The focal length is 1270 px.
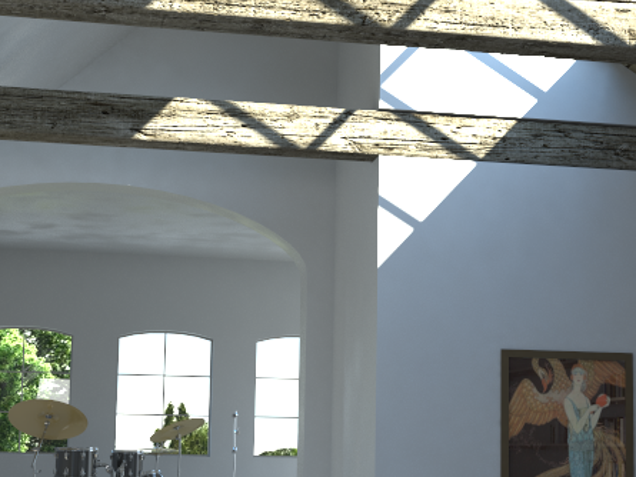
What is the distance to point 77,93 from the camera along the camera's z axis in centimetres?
649

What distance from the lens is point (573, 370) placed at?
6679 mm

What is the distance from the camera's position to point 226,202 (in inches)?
307

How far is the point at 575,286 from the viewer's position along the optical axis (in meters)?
6.76

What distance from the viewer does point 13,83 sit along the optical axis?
22.9ft

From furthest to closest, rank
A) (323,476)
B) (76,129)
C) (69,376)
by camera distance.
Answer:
1. (69,376)
2. (323,476)
3. (76,129)

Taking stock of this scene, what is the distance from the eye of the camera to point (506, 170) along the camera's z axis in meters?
6.79

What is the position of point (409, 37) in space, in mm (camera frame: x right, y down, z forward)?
(346, -755, 4808)

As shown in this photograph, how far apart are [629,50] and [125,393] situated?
871 centimetres

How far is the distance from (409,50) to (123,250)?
20.9 feet

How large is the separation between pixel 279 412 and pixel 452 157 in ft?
21.8

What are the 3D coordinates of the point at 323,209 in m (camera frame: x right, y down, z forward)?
(0.04, -0.18, 7.90)

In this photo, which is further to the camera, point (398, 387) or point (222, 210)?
point (222, 210)

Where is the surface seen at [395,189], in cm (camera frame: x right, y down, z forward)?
(41, -26, 667)

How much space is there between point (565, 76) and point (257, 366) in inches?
264

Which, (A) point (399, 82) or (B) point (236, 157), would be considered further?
(B) point (236, 157)

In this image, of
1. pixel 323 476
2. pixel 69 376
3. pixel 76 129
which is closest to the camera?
pixel 76 129

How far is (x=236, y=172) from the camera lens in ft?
25.7

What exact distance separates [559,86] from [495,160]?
560mm

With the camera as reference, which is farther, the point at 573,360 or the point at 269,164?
the point at 269,164

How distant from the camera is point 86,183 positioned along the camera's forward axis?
7712 millimetres

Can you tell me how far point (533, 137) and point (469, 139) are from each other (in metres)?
0.36

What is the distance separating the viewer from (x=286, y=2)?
4662mm
